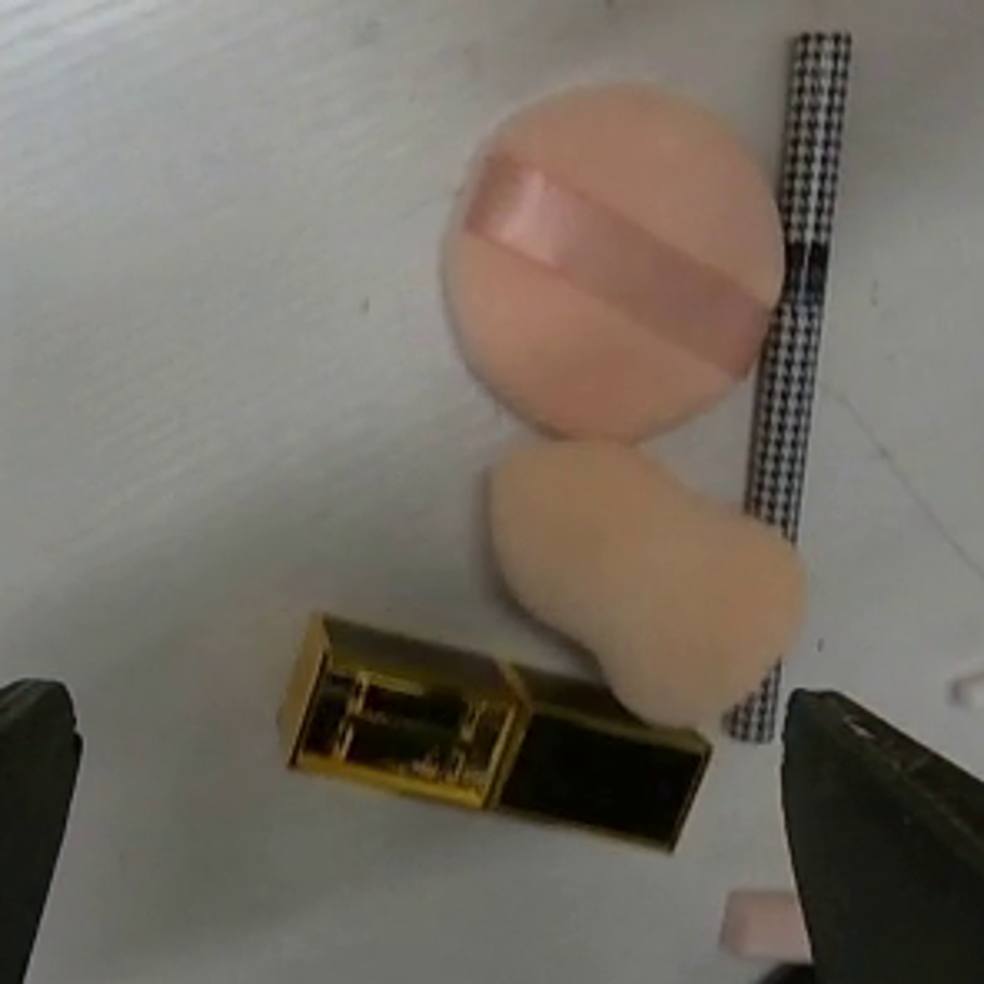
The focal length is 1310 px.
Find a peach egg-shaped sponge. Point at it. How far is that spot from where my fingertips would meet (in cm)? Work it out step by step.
Where the fingertips would meet: pixel (420, 718), depth ≈ 14.9 cm
Peach egg-shaped sponge: pixel (646, 580), depth ≈ 21.8 cm
Forward = object depth - fingertip depth = 21.8 - 14.9 = 6.9 cm
Right of the fingertips ≈ 3.5 cm
Down from the fingertips ≈ -1.5 cm
Straight-line distance = sqrt(forward^2 + right^2 + down^2) = sqrt(6.9^2 + 3.5^2 + (-1.5)^2) = 7.9 cm
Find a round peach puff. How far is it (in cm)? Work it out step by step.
Pixel: (616, 284)
Edge pixels: (615, 88), (615, 437)
Size in the image = 437 - 88 = 349 px
True size ≈ 5.8 cm
Depth = focal length * true size / size in the image = 1310 * 5.8 / 349 = 21.8 cm
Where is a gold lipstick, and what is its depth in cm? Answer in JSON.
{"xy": [493, 736], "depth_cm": 22.7}
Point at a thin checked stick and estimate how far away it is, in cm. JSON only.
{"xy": [799, 360], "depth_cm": 23.4}
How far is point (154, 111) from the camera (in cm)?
20.9
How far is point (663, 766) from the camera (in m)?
0.235
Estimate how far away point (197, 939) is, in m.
0.250
